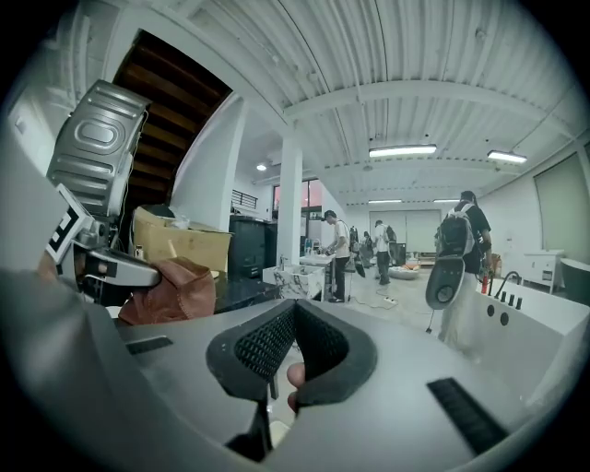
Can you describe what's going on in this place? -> This is a wide fisheye view of a bright, white-walled workshop-like room where several people are standing, some wearing backpack-like gear. A gripper with dark textured pads is in the foreground, with a cardboard box and other equipment on the left. Long lights hang from the ribbed ceiling.
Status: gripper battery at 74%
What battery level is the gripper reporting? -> The gripper battery is at 74%.
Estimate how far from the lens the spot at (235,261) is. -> approx. 1.36 metres
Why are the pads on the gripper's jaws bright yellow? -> They aren't yellow; they're black.
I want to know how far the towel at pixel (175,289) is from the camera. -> approx. 0.14 metres
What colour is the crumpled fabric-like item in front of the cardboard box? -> It is reddish brown.
